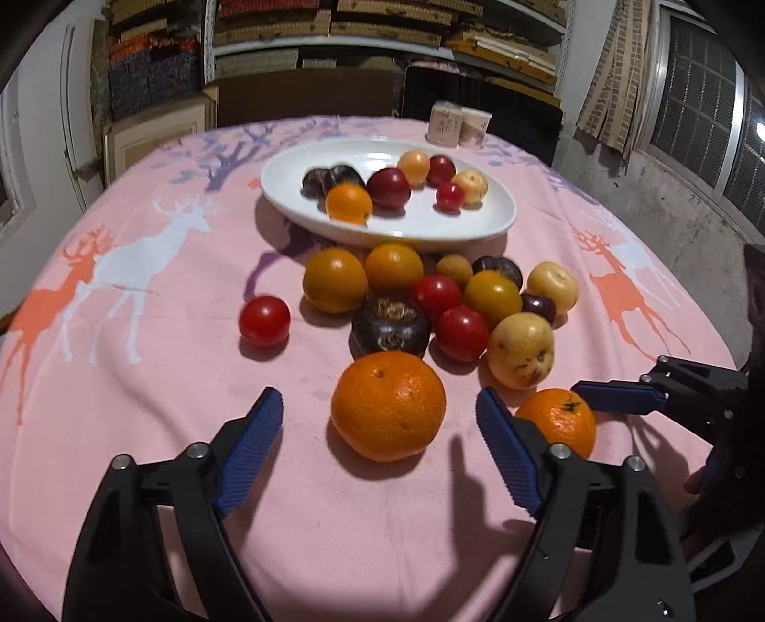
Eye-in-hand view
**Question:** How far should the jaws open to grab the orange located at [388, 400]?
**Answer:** 0.043 metres

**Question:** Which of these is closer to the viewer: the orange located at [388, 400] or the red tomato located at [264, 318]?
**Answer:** the orange

